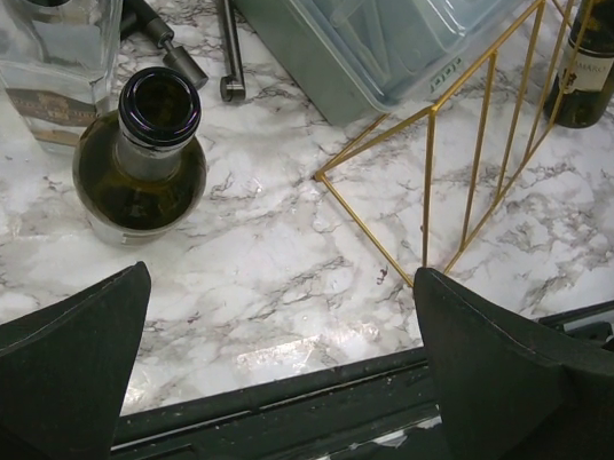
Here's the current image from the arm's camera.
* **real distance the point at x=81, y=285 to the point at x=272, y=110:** 25.9 cm
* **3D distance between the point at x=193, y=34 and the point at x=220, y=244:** 22.1 cm
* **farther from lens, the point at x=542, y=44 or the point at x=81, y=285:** the point at x=542, y=44
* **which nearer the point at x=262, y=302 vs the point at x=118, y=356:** the point at x=118, y=356
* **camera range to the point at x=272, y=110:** 48.8 cm
